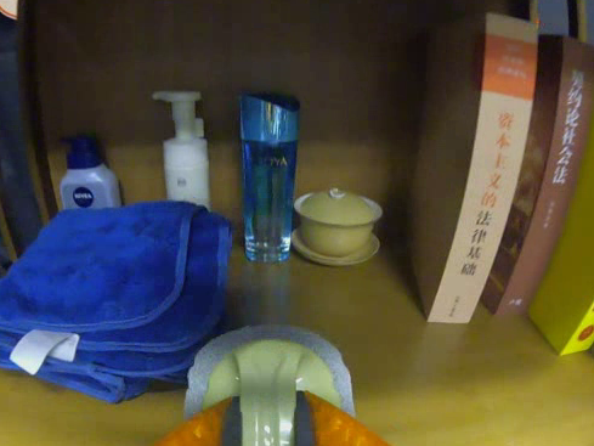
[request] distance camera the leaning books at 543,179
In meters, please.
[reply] 0.251m.
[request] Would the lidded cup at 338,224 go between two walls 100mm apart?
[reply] Yep.
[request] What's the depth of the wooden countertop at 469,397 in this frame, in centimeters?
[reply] 23.8cm.
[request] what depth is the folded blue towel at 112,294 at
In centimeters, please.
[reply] 25.5cm.
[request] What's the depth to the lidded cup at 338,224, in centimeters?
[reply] 37.2cm.
